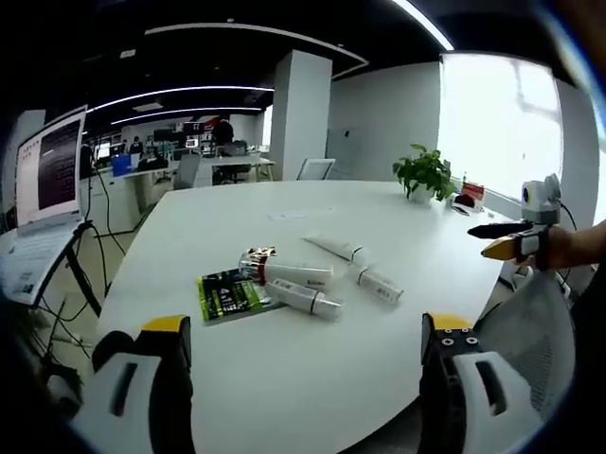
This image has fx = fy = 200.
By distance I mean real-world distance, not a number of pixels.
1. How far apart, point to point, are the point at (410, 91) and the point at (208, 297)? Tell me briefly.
Looks like 3290 mm.
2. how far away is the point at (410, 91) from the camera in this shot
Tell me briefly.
Estimated at 2163 mm.
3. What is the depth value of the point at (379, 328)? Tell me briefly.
Approximately 262 mm.
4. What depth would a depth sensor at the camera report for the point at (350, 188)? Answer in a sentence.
That's 1183 mm.
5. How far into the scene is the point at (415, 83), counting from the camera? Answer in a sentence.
The depth is 2049 mm.
